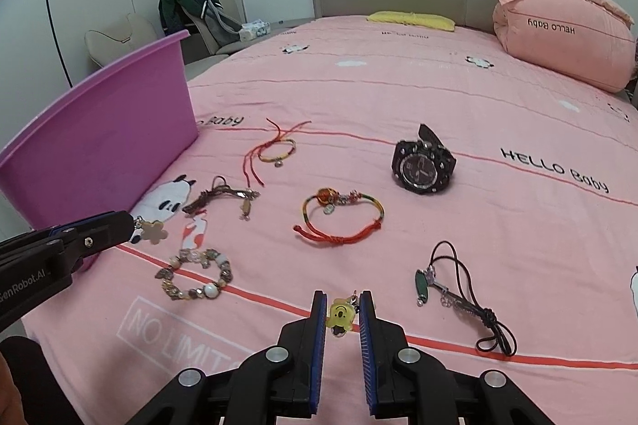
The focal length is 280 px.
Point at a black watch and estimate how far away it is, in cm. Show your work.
Pixel: (424, 164)
Edges: (402, 140), (443, 189)
Span in pixels = √((443 - 402)² + (189 - 140)²) = 64 px
Actual span ≈ 6.5 cm
Depth = focal length · actual span / span in pixels = 280 · 6.5 / 64 = 28.4 cm
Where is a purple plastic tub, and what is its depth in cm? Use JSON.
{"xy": [113, 153], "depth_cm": 23.9}
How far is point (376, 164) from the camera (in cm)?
30.8
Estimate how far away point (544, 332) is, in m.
0.160
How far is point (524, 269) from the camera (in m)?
0.200
